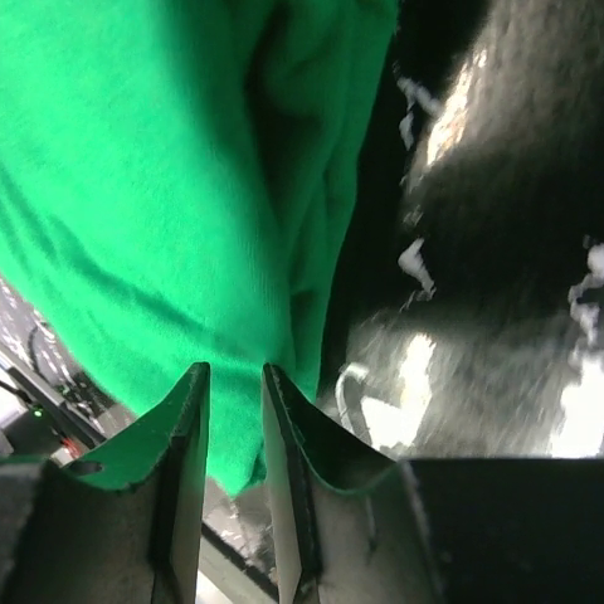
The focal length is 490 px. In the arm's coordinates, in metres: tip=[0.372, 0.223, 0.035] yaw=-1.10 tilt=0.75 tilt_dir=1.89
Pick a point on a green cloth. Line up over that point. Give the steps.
Green cloth: pixel (155, 185)
Spot straight below the gripper: (234, 371)
Gap right in the image ≈ -0.026 m
Gap up in the image ≈ 0.054 m
Image right, in the arm's axes = (cos(yaw), sin(yaw)) = (cos(-1.10), sin(-1.10)) = (0.454, -0.891)
Image up, in the arm's axes = (-sin(yaw), cos(yaw)) = (0.891, 0.454)
Move = gap right · image right + gap up · image up = -0.026 · (0.454, -0.891) + 0.054 · (0.891, 0.454) = (0.036, 0.048) m
Target = tip + move = (0.372, 0.223) + (0.036, 0.048) = (0.408, 0.271) m
Distance to move = √(0.036² + 0.048²) = 0.060 m
Lined up before moving (within 0.02 m)? 0.060 ≥ 0.02, so no
